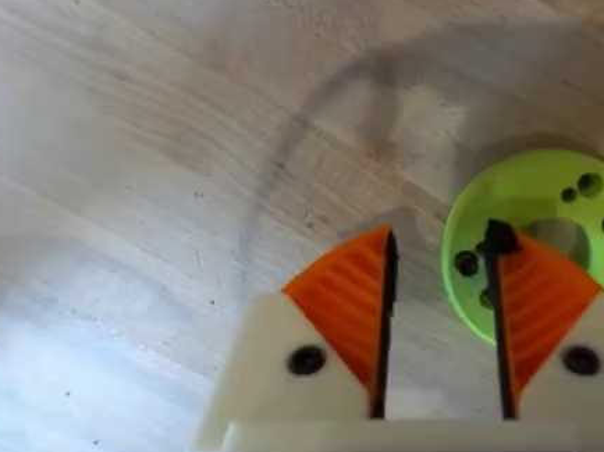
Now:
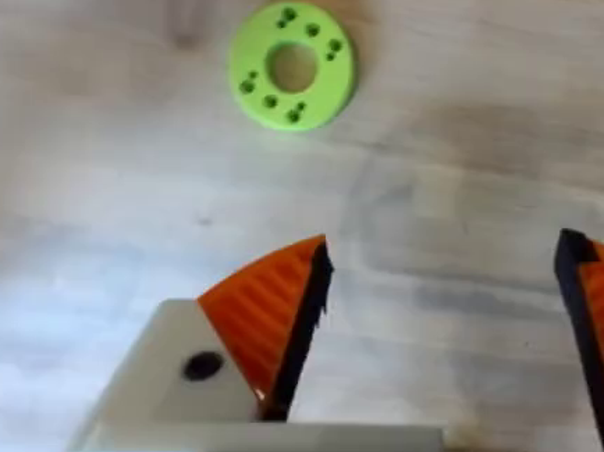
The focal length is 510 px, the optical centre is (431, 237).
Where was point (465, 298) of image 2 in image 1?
out of view
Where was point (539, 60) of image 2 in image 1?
out of view
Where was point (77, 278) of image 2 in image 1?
[94, 403]
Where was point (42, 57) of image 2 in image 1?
[164, 74]
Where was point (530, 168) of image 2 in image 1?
out of view
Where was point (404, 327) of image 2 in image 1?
out of view
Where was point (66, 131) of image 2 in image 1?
[157, 198]
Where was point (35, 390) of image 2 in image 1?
out of view
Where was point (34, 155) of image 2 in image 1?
[95, 213]
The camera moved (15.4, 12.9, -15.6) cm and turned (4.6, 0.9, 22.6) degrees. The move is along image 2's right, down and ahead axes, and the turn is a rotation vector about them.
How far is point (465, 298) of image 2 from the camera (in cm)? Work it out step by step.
Same point in image 1: out of view, so can't triangulate
Estimated depth ≈ 41.8 cm
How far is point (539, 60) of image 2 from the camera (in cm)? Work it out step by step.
Same point in image 1: out of view, so can't triangulate
Estimated depth ≈ 39.5 cm
